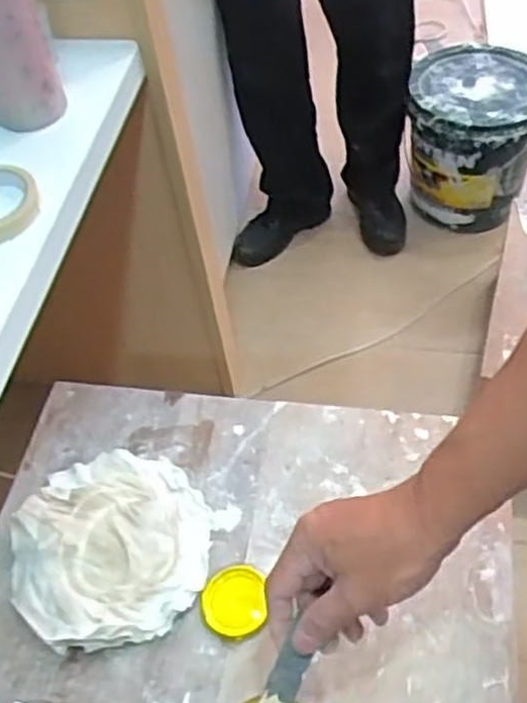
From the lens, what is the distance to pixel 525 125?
5.119 ft

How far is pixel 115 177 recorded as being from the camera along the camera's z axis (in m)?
1.087

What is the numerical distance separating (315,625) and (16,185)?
50.1 cm

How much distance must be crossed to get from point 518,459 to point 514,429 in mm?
18

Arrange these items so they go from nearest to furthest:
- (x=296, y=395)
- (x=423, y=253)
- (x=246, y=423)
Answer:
(x=246, y=423), (x=296, y=395), (x=423, y=253)

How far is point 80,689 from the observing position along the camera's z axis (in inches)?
24.28

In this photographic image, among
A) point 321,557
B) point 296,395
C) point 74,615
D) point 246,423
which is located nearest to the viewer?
point 321,557

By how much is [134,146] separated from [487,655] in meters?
0.769

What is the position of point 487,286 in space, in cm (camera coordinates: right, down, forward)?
(50.9, -14.8, 167.8)

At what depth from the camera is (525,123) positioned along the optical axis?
1.561 metres

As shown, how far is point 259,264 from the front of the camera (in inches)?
71.47

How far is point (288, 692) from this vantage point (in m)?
0.501

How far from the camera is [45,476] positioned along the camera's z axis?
2.422 feet

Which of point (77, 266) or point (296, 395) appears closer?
point (77, 266)

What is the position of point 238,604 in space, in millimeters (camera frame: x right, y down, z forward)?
(-21, 213, 640)

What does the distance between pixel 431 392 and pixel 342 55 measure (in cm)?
74.4

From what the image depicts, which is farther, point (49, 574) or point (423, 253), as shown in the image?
point (423, 253)

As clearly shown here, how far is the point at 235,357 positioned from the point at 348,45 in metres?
0.682

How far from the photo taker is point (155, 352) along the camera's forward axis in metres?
1.403

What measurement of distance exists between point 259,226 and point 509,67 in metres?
0.683

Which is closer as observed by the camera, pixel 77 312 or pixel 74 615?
pixel 74 615

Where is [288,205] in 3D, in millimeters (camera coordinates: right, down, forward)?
(59, -347, 1763)

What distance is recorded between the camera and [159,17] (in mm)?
1138
